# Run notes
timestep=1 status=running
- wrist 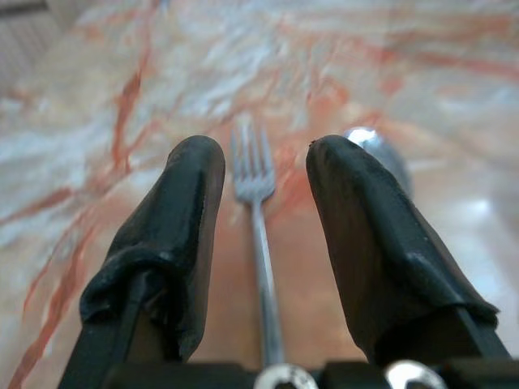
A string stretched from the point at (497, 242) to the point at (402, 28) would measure 24.2 centimeters.
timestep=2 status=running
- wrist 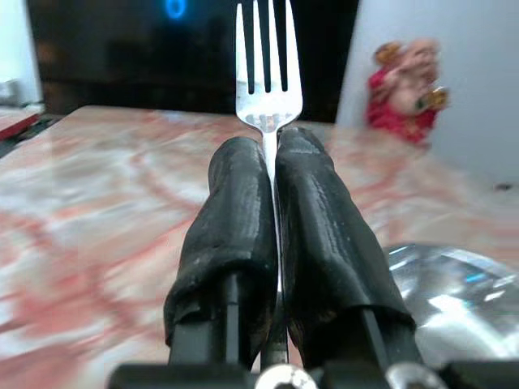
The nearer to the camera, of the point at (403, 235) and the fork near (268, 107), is the fork near (268, 107).
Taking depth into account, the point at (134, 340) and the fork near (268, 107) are 20.2 centimeters apart.
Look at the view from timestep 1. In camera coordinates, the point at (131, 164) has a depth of 21.8 centimeters.
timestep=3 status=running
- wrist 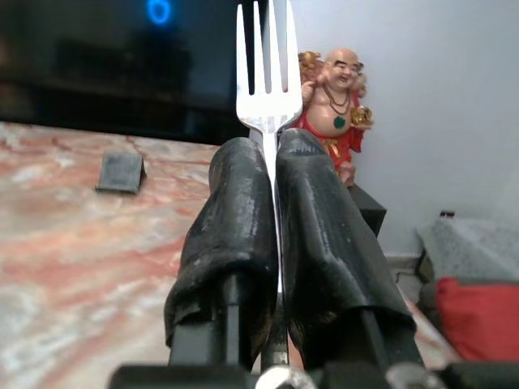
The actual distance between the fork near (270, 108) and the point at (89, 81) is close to 101.4 centimeters.
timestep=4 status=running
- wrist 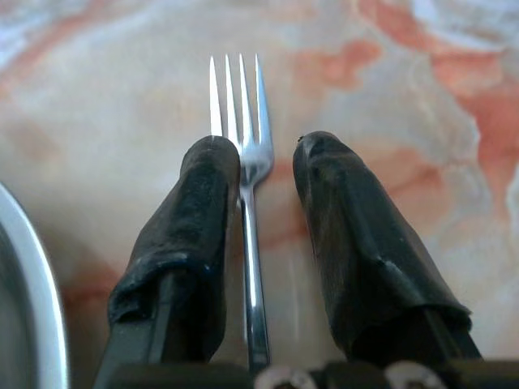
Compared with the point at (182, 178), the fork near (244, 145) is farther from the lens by 5.1 centimeters.
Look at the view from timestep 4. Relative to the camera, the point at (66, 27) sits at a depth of 17.0 centimeters.
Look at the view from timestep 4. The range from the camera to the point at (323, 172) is 7.9 centimeters.
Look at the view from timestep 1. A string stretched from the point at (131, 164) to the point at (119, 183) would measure 1.7 centimeters.
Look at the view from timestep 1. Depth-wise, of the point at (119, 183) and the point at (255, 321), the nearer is the point at (255, 321).
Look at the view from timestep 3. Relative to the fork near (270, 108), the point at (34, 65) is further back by 79.1 centimeters.
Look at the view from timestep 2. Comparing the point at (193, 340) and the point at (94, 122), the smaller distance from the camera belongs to the point at (193, 340).
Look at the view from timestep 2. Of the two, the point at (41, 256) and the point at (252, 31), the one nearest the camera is the point at (252, 31).
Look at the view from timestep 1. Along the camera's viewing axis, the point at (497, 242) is 14.6 centimeters out.
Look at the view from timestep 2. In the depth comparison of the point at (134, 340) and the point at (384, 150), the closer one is the point at (134, 340).
